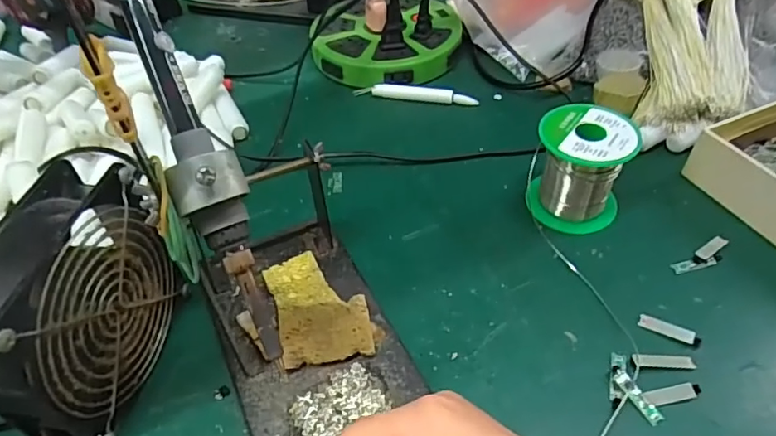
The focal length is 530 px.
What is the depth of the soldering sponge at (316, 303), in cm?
34.1
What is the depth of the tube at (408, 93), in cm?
52.9
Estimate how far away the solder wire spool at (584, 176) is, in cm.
40.3
